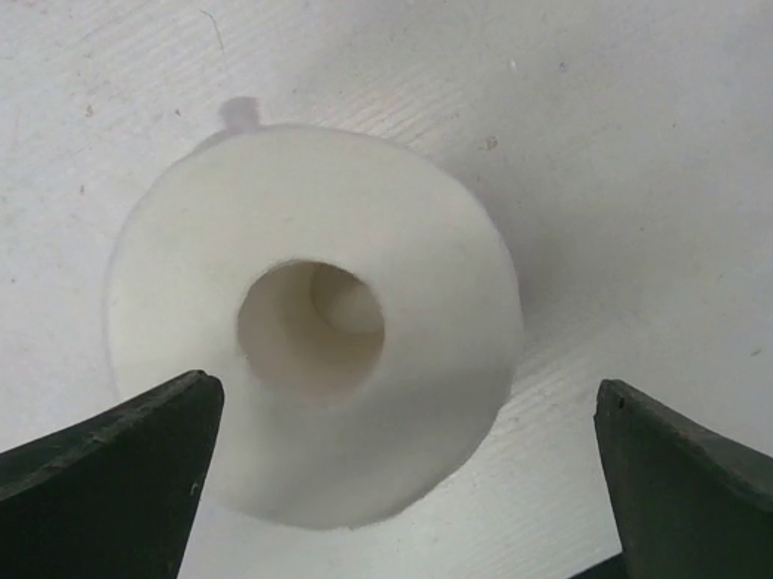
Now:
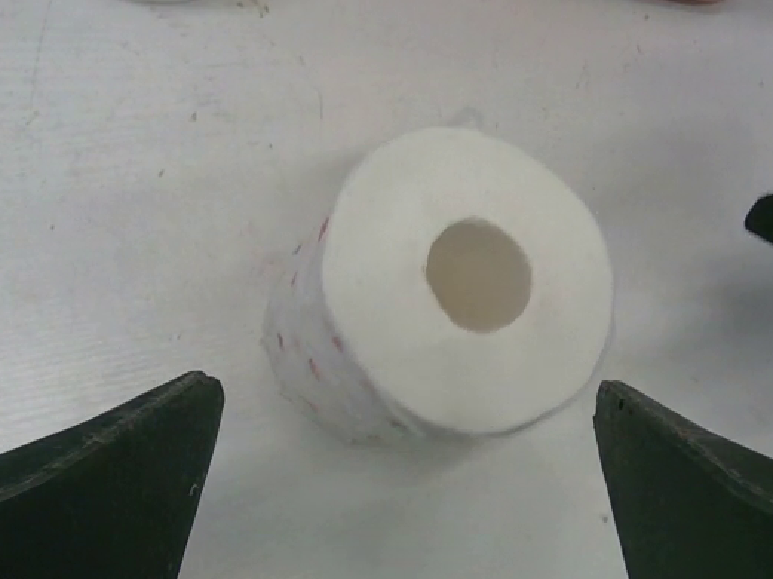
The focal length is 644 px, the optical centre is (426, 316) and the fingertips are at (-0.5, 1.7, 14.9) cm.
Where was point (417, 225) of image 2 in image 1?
[205, 305]
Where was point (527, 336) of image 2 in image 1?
[390, 394]
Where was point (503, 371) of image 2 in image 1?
[365, 444]
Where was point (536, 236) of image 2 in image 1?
[374, 253]
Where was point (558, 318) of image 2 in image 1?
[429, 352]
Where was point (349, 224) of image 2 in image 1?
[129, 332]
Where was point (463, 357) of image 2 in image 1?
[311, 440]
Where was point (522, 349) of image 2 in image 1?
[388, 414]
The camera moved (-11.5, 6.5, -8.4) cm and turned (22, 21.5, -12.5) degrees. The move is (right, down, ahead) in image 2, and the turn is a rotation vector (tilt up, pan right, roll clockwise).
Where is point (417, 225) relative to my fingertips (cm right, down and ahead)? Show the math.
Same point in image 1: (205, 305)
Lens distortion: small
Without the rotation = (205, 305) rotated by (-22, -21.5, 12.5) degrees = (-172, 497)
Shift in x = -172 - 417 = -589 px
Pixels from centre = -172 - 426 = -598 px
Depth = (focal length * move right - pixels from centre * move ahead) / shift = (644 * (-11.5) - (-598) * (-8.4)) / (-589) = (-7406 - 5023.2) / (-589) = -12429.2 / (-589) = 21.1 cm
Right of the camera = (x - centre x) * depth / focal length = (417 - 426) * 21.1 / 644 = -0.3 cm
Down from the camera = (y - centre y) * depth / focal length = (225 - 316) * 21.1 / 644 = -3.0 cm
From the fingertips = (right, down, depth) - fingertips = (-0.3, -3.0, 21.1) - (-0.5, 1.7, 14.9) = (0.2, -4.7, 6.2) cm
Would closing now pinch that exact spot? no
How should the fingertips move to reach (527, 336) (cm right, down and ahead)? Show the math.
Same point in image 1: (390, 394)
Lens distortion: small
Without the rotation = (390, 394) rotated by (-22, -21.5, 12.5) degrees = (51, 655)
Shift in x = 51 - 527 = -476 px
Pixels from centre = 51 - 426 = -375 px
Depth = (focal length * move right - pixels from centre * move ahead) / shift = (644 * (-11.5) - (-375) * (-8.4)) / (-476) = (-7406 - 3150) / (-476) = -10556 / (-476) = 22.2 cm
Right of the camera = (x - centre x) * depth / focal length = (527 - 426) * 22.2 / 644 = 3.5 cm
Down from the camera = (y - centre y) * depth / focal length = (336 - 316) * 22.2 / 644 = 0.7 cm
From the fingertips = (right, down, depth) - fingertips = (3.5, 0.7, 22.2) - (-0.5, 1.7, 14.9) = (4.0, -1.0, 7.3) cm
Would closing now pinch that exact spot? no
